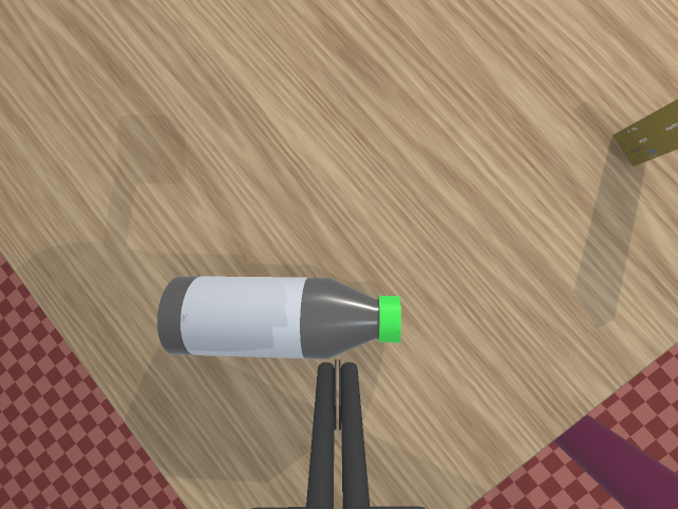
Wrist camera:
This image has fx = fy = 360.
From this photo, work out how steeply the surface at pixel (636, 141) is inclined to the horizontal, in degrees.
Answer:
90
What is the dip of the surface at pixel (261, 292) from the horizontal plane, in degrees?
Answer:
42
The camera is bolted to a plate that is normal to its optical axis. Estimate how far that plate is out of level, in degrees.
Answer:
6
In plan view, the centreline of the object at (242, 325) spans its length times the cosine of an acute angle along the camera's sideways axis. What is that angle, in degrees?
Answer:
1
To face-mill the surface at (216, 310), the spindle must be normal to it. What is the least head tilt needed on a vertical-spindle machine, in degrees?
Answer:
15
